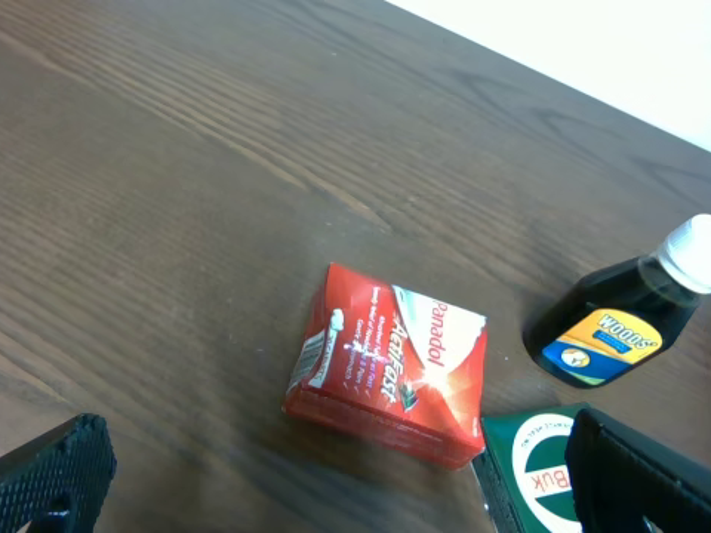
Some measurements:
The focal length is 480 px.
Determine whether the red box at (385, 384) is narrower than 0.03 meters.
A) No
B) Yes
A) No
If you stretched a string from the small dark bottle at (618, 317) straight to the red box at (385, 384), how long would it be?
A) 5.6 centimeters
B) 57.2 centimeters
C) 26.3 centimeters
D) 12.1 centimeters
D) 12.1 centimeters
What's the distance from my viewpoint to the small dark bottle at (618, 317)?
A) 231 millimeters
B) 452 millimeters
A) 231 millimeters
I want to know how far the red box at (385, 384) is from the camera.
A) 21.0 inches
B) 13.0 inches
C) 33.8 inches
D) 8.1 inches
D) 8.1 inches
